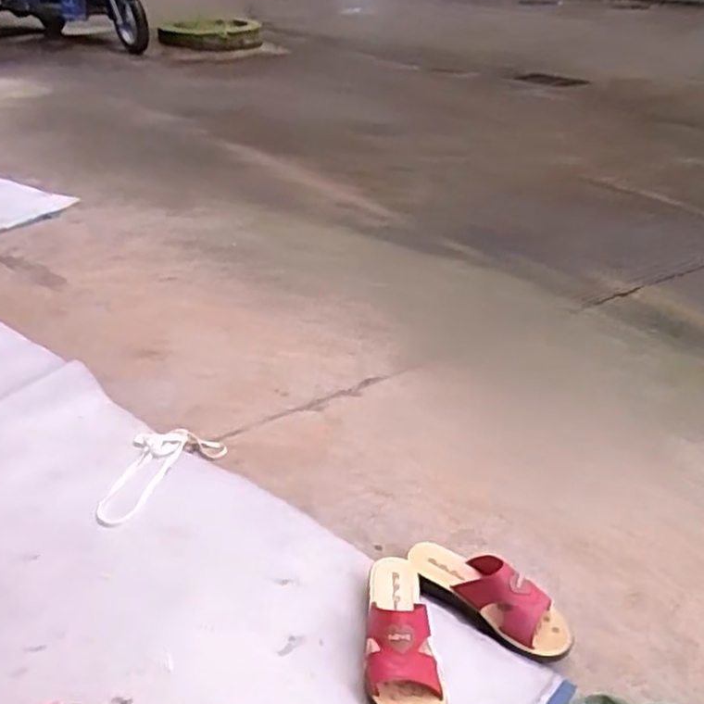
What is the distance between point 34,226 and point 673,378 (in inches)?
66.78

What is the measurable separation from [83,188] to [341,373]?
5.382 feet

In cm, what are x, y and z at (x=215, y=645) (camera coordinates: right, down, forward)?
(-16.7, 35.9, 86.8)

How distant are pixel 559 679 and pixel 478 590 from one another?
0.445 ft

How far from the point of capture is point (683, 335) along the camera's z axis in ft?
5.571

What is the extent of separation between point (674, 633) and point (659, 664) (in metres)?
0.058

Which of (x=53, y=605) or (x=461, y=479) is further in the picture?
(x=461, y=479)

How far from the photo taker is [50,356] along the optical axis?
1426 mm

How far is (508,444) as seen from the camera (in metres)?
1.286

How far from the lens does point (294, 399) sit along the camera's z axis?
4.471 feet

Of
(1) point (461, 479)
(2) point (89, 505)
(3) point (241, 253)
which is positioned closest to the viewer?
(2) point (89, 505)

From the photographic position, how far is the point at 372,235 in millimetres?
2268

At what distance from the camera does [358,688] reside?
826 mm

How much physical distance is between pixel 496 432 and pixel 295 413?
37.3 cm

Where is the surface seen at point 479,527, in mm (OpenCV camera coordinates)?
(192, 264, 1070)

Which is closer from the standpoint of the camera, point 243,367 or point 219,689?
point 219,689

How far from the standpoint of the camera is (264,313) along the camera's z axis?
5.551 feet

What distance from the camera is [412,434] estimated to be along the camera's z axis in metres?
1.274

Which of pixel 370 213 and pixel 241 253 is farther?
pixel 370 213

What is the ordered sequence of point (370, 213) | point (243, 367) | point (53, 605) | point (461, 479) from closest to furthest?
1. point (53, 605)
2. point (461, 479)
3. point (243, 367)
4. point (370, 213)

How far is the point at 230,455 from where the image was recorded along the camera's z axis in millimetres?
1204

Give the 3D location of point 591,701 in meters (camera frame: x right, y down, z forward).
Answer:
(0.276, 0.403, 0.817)

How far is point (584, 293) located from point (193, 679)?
4.678ft
